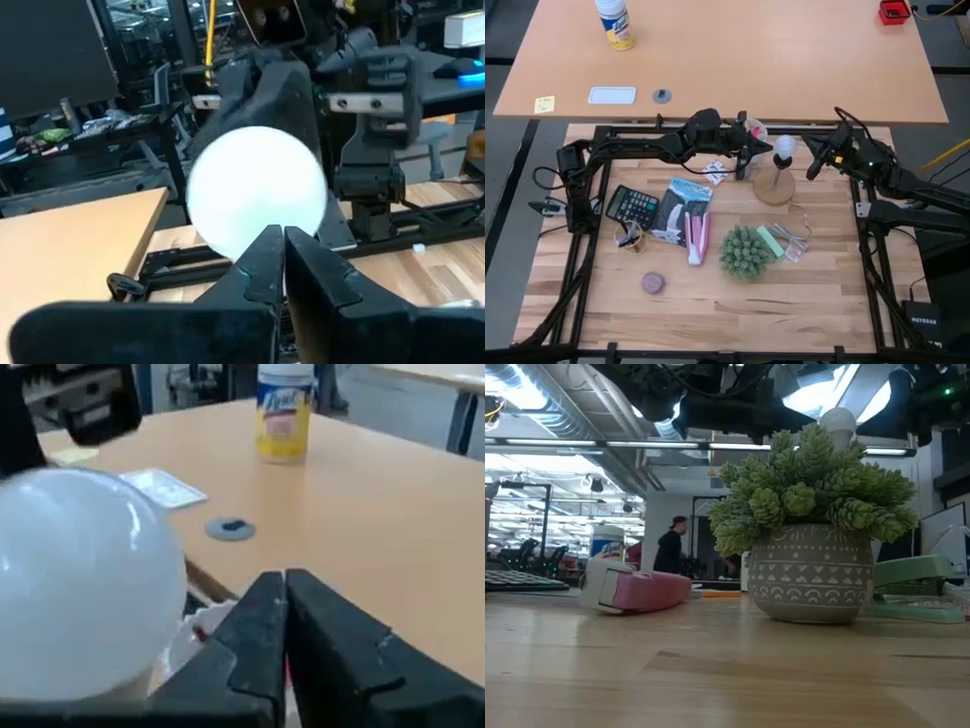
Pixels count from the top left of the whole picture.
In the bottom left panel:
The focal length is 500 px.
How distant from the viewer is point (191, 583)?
65.6cm

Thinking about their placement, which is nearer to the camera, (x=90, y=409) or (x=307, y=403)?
(x=90, y=409)

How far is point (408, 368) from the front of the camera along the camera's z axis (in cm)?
216.5

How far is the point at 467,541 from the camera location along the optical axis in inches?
28.99

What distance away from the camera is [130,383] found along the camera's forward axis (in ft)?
0.772

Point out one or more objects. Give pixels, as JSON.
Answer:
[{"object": "bulb", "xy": [64, 587]}]

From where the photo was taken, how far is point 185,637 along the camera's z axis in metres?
0.346

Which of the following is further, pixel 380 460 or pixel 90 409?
pixel 380 460

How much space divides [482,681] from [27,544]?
490mm

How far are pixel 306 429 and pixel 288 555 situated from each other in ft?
1.291

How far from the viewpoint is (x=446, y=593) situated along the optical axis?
61.9cm

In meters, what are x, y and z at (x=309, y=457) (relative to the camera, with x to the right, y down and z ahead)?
(0.137, -0.184, 1.034)

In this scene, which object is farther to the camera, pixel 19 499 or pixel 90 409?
pixel 90 409

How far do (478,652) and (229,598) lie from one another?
274 millimetres

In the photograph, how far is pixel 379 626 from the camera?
79 mm

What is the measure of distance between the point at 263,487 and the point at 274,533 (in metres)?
0.169

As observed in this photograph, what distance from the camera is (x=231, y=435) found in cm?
114.8

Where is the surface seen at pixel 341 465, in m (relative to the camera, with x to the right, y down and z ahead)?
(0.198, -0.163, 1.003)
